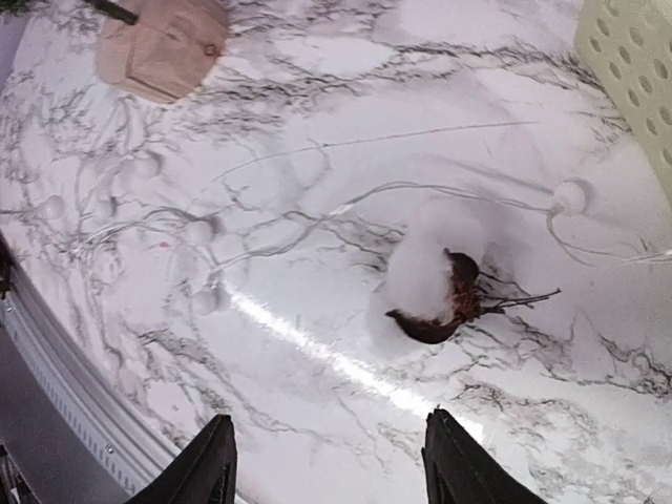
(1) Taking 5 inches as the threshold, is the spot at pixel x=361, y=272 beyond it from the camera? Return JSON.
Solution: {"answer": true}
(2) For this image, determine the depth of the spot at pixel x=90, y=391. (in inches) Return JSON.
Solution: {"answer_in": 11.3}
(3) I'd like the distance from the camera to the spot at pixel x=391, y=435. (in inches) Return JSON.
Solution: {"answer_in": 6.9}
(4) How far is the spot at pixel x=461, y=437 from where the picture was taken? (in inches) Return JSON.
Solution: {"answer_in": 3.0}
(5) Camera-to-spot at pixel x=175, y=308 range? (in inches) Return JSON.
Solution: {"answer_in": 9.0}
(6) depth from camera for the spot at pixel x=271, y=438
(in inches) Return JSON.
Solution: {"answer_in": 8.0}
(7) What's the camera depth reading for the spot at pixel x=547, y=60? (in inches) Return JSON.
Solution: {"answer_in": 5.6}
